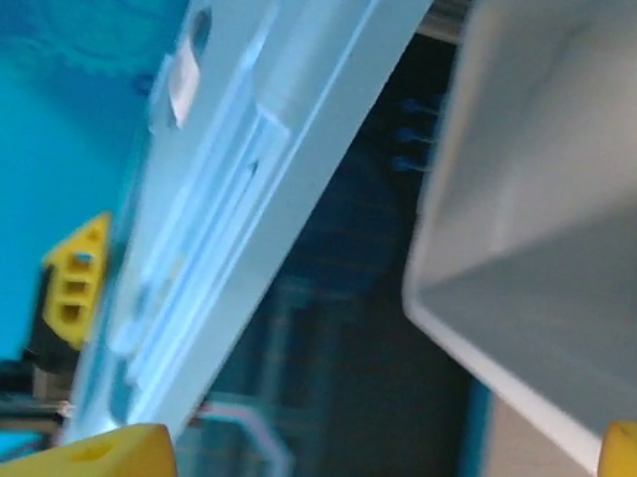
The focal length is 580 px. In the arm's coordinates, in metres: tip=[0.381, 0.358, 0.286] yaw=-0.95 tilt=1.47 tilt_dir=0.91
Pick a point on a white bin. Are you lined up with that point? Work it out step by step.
White bin: at (628, 254)
Going straight down, the gripper lands: right of the picture
Offset right in the picture ≈ -0.153 m
Offset up in the picture ≈ 0.271 m
Picture right, in the arm's axes = (cos(yaw), sin(yaw)) = (cos(-0.95), sin(-0.95)) = (0.582, -0.813)
Picture up, in the arm's axes = (-sin(yaw), cos(yaw)) = (0.813, 0.582)
Move = offset right × picture right + offset up × picture up = -0.153 × (0.582, -0.813) + 0.271 × (0.813, 0.582) = (0.131, 0.282) m
New position = tip + move = (0.381, 0.358) + (0.131, 0.282) = (0.512, 0.640) m
Distance to move = √(0.131² + 0.282²) = 0.311 m
Lined up (within 0.02 m)? 0.311 ≥ 0.02, so no
